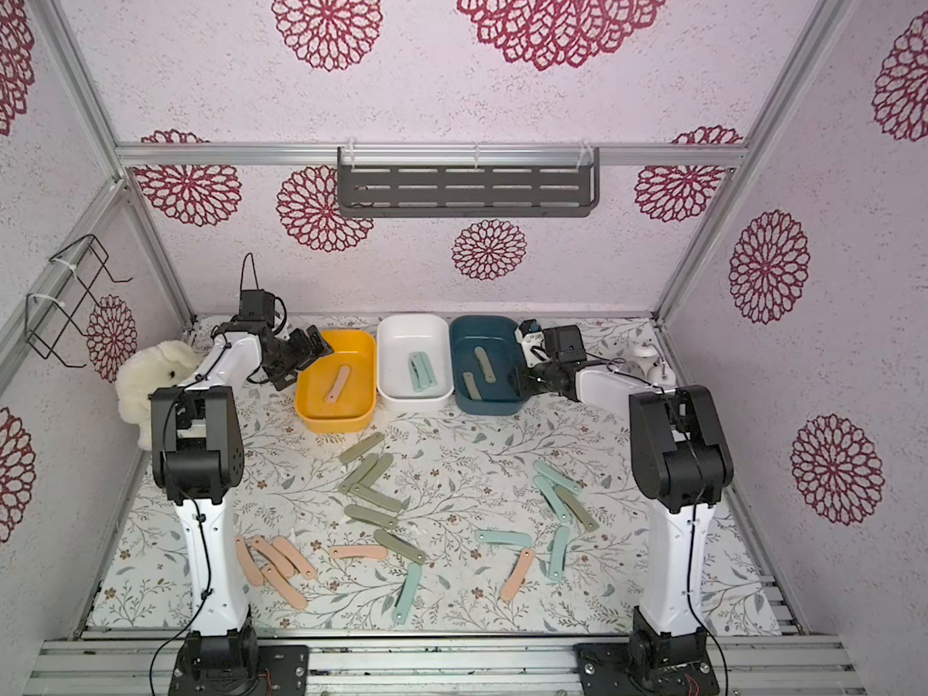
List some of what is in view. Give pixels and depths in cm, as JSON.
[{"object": "aluminium base rail", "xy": [536, 674], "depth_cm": 76.9}]
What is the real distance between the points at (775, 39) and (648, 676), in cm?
99.9
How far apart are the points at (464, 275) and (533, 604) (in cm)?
71.9
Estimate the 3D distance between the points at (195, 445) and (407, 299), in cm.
74.4
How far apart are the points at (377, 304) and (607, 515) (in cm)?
69.9
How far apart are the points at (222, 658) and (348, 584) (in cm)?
23.8
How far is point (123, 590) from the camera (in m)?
0.83
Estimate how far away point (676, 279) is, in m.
1.18
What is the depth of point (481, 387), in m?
1.09
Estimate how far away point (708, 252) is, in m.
1.10
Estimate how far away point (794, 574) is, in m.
0.87
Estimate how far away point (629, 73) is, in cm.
85.5
